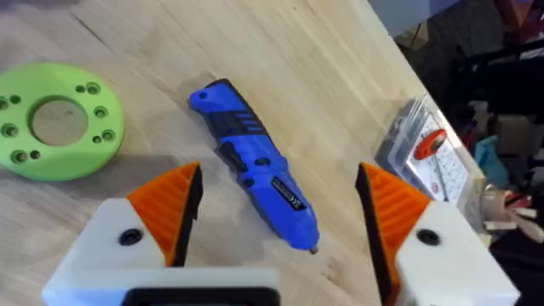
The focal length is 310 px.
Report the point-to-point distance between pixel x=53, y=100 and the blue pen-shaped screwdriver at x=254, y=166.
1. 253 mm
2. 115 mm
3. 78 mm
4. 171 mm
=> 4.
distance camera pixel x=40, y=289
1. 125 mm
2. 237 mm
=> 2.
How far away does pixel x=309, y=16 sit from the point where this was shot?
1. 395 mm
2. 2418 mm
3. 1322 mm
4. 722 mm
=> 1.
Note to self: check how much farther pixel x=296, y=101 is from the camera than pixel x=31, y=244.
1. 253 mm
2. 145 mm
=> 2.
